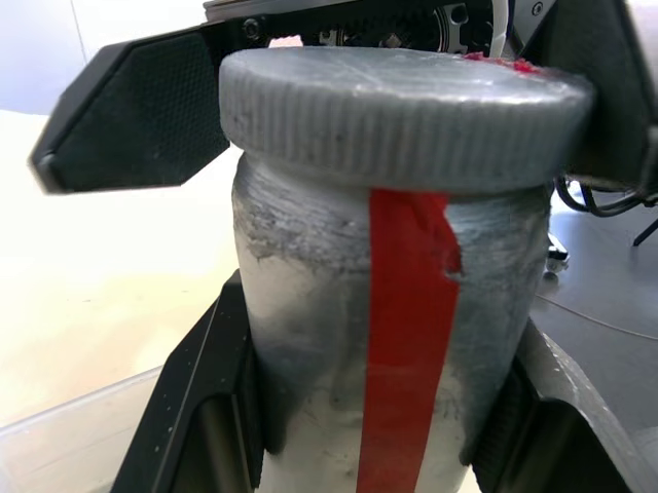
The distance separating the jar seen at column 340, row 308 and the spot at column 244, row 478 is roughly 1.3 in.
The direct distance between the spot at column 505, row 319 and the spot at column 261, row 417 works out to 1.7 in.
The estimated depth of the spot at column 555, row 374 from the camera is 2.4 in.
The z-distance from the camera to the jar seen at column 340, row 308 is 2.2 in.
The spot at column 505, row 319 appears at a camera distance of 2.2 in.
From the viewpoint of this photo, the spot at column 34, row 157 is 2.4 in away.
The spot at column 361, row 273 appears at a camera distance of 2.1 in.
